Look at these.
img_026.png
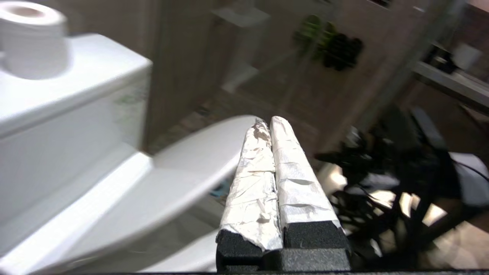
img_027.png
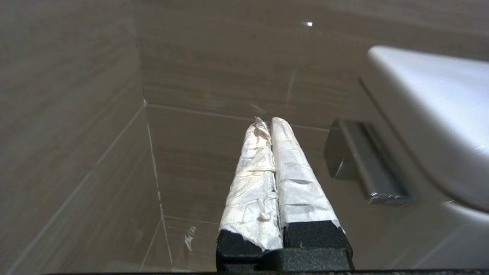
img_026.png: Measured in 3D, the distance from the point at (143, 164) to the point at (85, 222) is 21 cm.
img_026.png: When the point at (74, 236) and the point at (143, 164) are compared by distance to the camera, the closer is the point at (74, 236).
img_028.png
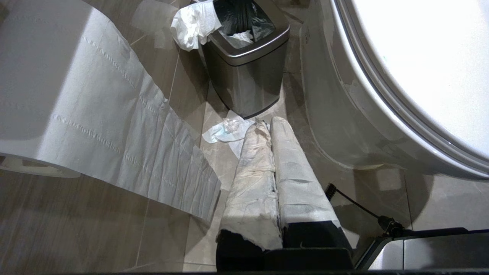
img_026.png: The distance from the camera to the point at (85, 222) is 58 cm.
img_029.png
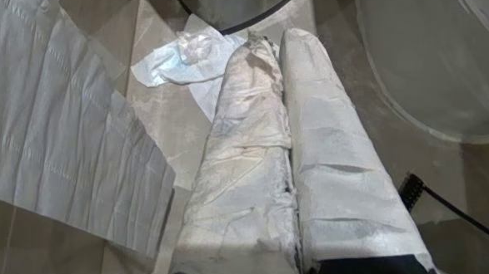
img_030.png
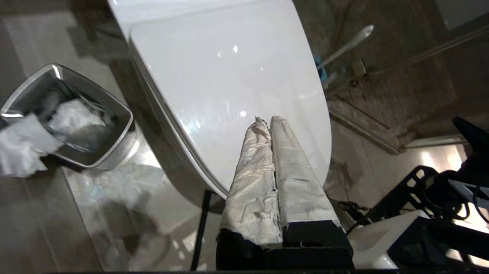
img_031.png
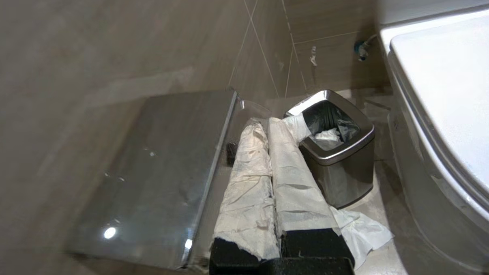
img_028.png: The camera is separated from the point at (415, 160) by 36 cm.
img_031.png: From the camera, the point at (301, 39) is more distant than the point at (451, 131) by 68 cm.
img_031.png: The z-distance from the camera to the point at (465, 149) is 40 cm.
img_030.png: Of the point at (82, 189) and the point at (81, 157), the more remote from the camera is the point at (82, 189).
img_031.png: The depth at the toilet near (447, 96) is 47 cm.
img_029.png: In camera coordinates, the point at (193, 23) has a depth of 80 cm.
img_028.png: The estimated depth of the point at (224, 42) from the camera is 60 cm.
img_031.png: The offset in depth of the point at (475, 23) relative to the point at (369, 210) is -28 cm.
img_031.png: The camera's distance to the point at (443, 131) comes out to 43 cm.
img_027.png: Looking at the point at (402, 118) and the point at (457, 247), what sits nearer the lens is the point at (457, 247).
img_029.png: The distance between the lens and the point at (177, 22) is 82 cm.
